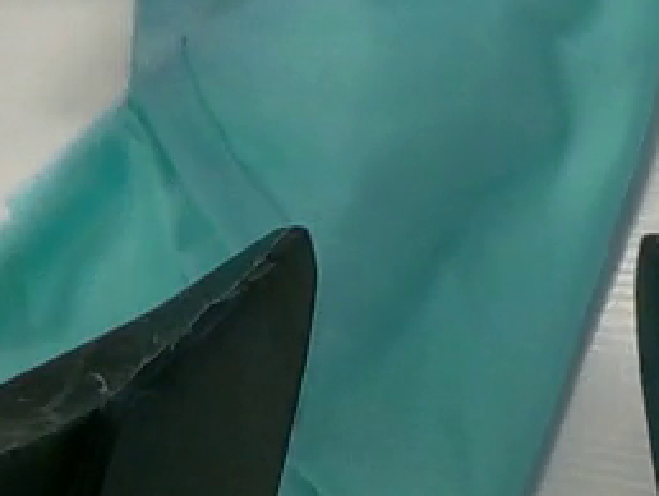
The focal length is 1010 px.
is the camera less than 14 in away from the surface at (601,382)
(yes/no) yes
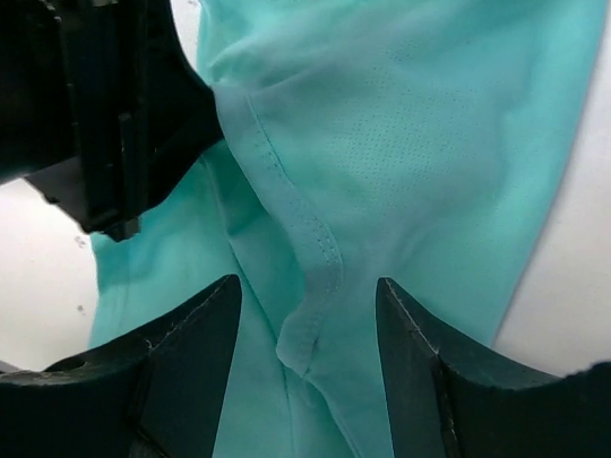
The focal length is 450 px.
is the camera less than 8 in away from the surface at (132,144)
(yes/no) yes
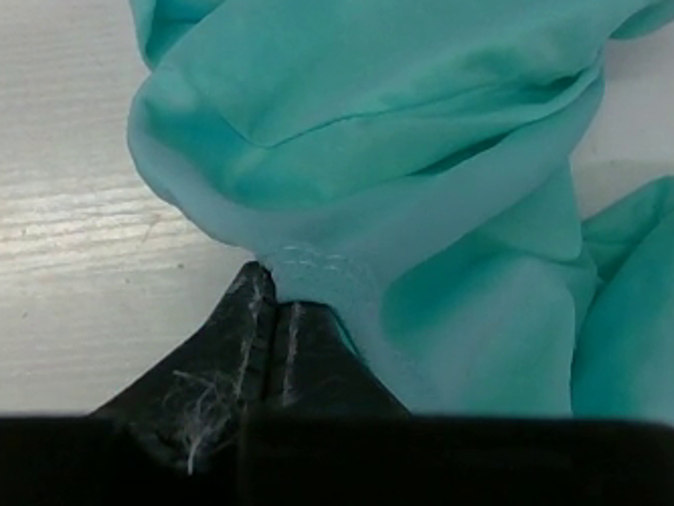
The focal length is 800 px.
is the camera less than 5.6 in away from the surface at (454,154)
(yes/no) no
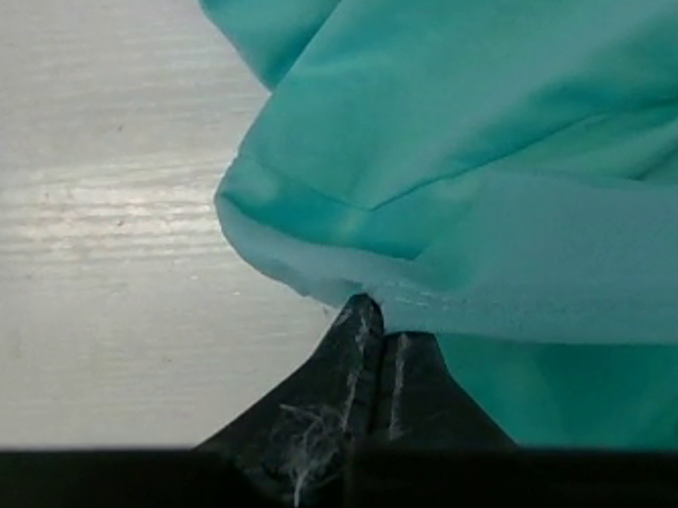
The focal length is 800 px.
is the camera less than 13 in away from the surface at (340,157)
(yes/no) yes
